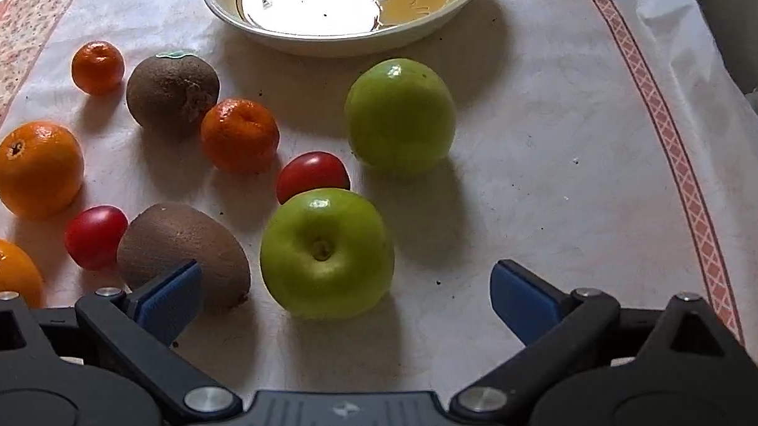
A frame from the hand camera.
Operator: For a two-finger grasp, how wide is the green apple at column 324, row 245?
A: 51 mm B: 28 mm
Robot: A
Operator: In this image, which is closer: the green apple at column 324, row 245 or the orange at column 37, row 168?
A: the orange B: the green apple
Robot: B
